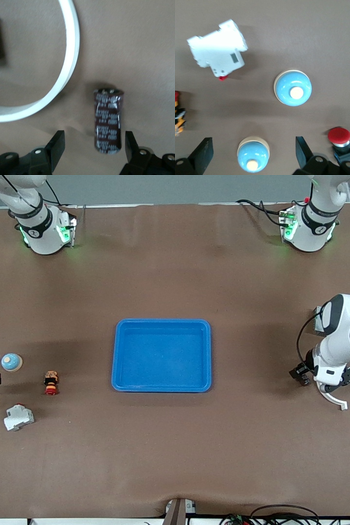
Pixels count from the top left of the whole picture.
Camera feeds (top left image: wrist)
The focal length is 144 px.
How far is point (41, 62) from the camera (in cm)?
14.9
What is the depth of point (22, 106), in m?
0.16
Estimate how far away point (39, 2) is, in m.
0.14
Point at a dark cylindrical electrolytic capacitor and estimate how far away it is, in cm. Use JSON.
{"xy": [109, 120], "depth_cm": 13.8}
